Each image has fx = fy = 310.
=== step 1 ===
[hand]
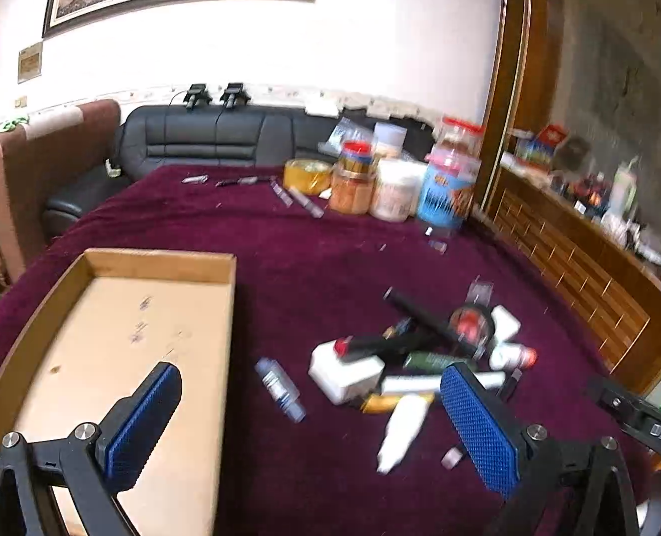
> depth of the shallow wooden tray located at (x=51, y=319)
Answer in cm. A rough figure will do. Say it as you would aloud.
Twenty-two centimetres.
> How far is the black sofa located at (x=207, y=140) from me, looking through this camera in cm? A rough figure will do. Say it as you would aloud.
One hundred thirty-eight centimetres.
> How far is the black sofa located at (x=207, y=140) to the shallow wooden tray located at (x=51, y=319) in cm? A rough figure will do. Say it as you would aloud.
One hundred forty centimetres.
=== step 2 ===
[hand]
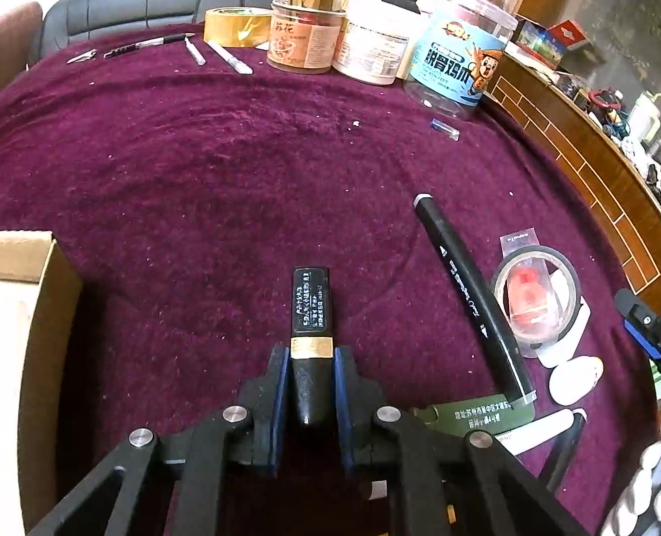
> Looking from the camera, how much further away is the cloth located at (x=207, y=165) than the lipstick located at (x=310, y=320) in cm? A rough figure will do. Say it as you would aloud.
Six centimetres.
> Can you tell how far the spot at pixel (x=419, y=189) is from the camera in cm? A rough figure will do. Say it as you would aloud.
Twenty-two centimetres.
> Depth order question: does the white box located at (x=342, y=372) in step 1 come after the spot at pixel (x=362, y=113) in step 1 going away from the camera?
No.
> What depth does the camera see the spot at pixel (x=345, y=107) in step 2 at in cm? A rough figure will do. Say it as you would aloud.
Twenty-seven centimetres.
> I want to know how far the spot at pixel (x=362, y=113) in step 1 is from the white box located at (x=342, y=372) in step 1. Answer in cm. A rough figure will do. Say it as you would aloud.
One hundred sixty-one centimetres.
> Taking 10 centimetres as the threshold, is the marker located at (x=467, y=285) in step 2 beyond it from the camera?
Yes.
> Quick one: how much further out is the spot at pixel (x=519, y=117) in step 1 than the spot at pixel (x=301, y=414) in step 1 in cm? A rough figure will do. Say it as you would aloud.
Ninety-seven centimetres.
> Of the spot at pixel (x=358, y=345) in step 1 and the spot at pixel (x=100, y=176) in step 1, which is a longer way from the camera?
The spot at pixel (x=100, y=176) in step 1.
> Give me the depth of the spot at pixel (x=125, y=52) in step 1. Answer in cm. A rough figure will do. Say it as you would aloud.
One hundred nineteen centimetres.
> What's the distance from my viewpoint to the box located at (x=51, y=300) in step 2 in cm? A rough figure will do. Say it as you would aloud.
Eight centimetres.
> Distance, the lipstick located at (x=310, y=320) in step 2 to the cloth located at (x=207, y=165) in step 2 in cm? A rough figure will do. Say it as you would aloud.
Thirteen centimetres.
